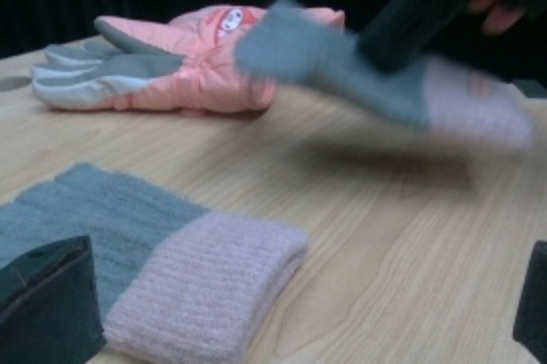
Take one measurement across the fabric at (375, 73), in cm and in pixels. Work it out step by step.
Actual size ≈ 15.6 cm
Opposite edges: (252, 32), (529, 124)
Size in pixels = √((529 − 252)² + (124 − 32)²) = 292 px
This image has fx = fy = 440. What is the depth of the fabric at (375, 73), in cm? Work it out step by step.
Distance from the camera = focal length × actual size ÷ size in pixels = 440 × 15.6 ÷ 292 = 23.5 cm
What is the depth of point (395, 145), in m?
0.298
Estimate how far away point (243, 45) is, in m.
0.231
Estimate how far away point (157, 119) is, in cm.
33.6
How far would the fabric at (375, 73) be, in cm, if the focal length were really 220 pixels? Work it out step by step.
Distance from the camera = focal length × actual size ÷ size in pixels = 220 × 15.6 ÷ 292 = 11.8 cm
